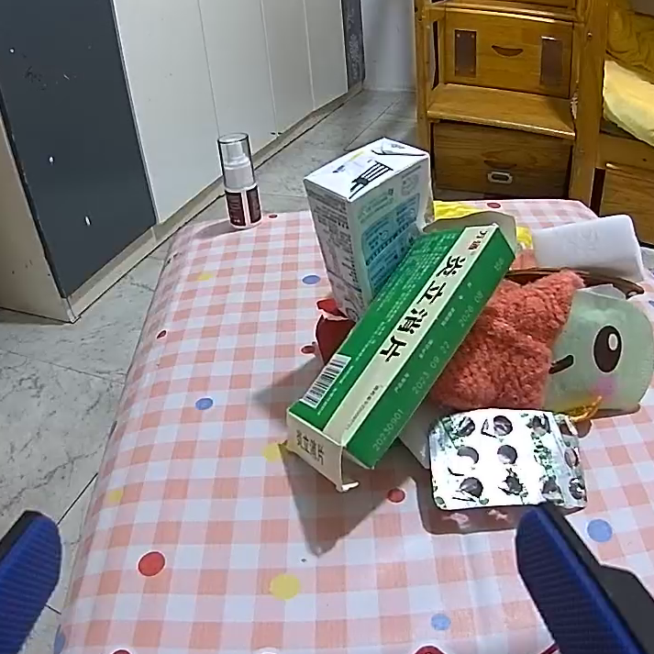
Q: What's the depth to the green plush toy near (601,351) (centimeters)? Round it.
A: It's about 31 cm away.
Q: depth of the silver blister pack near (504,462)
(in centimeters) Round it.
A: Somewhere near 28 cm.
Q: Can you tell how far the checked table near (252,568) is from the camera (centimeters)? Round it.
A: The checked table near (252,568) sits about 27 cm away.
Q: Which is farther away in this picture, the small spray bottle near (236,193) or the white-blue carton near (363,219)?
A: The small spray bottle is further away.
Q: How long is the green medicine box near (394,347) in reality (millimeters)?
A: I make the green medicine box near (394,347) about 159 mm.
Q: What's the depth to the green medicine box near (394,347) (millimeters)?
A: Approximately 272 mm.
